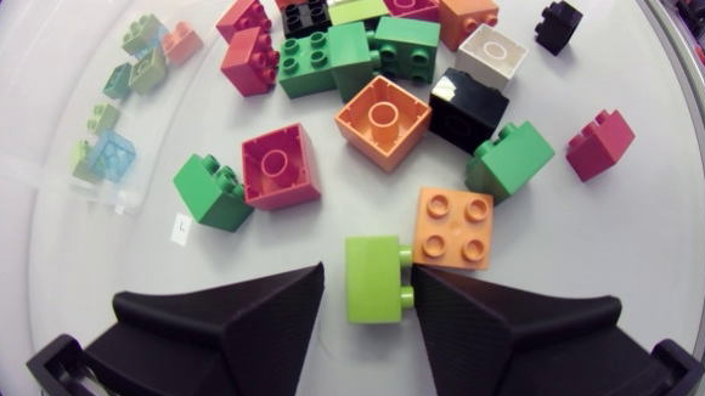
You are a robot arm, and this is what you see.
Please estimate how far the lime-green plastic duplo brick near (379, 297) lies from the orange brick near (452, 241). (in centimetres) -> Approx. 3.7 centimetres.
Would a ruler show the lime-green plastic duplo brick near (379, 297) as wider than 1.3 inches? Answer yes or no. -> No.
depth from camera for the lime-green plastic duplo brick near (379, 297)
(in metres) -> Approx. 0.091 metres.
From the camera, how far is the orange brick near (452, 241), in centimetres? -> Approx. 10.4 centimetres.
